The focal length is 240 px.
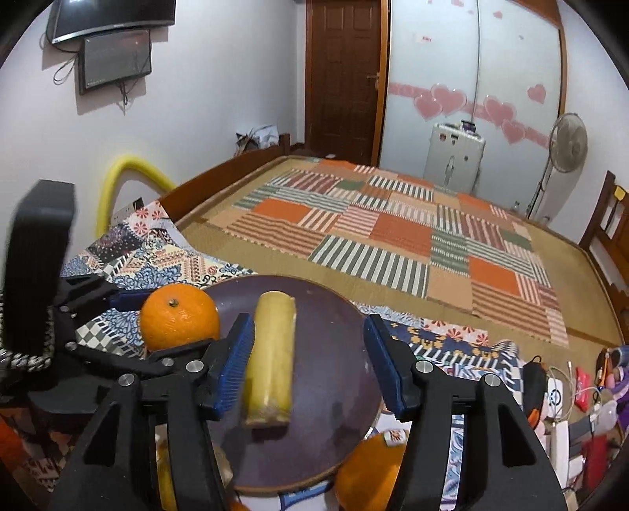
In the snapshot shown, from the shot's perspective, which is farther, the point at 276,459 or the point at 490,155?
the point at 490,155

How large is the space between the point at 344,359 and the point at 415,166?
1920 millimetres

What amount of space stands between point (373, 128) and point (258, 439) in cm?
257.1

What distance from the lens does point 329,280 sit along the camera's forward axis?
20.64 inches

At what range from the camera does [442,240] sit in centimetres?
65.2

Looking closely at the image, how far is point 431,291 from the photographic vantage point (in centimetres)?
49.7

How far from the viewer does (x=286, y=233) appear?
26.06 inches

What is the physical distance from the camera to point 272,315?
0.178 metres

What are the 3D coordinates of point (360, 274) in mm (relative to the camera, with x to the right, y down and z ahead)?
(121, 30, 542)

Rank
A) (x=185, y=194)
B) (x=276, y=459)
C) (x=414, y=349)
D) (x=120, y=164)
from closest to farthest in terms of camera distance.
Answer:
(x=276, y=459) < (x=414, y=349) < (x=185, y=194) < (x=120, y=164)

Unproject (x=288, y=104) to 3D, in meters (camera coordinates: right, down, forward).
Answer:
(-0.191, -1.636, 2.167)

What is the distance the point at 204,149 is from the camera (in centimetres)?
141.5

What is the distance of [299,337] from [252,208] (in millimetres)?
648

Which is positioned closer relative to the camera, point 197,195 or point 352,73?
point 197,195

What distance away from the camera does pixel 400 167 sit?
1.763 meters

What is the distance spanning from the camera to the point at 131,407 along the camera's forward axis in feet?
0.156

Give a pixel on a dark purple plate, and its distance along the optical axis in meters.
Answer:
(337, 377), 0.168 meters

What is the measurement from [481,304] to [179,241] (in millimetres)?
780
